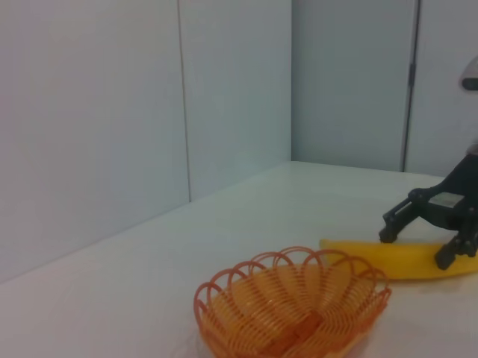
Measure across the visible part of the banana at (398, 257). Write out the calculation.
True size ≈ 3.8 cm
Edge pixels: (397, 279), (399, 243)
Size in the image = √((399 - 397)² + (279 - 243)²) = 36 px
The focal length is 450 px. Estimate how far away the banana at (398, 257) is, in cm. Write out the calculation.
Distance from the camera = focal length · true size / size in the image = 450 · 3.8 / 36 = 47.5 cm
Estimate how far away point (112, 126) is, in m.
0.584
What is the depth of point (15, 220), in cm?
49.2
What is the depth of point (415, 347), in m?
0.370
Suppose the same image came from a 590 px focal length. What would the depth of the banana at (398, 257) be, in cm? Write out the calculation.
Distance from the camera = focal length · true size / size in the image = 590 · 3.8 / 36 = 62.3 cm
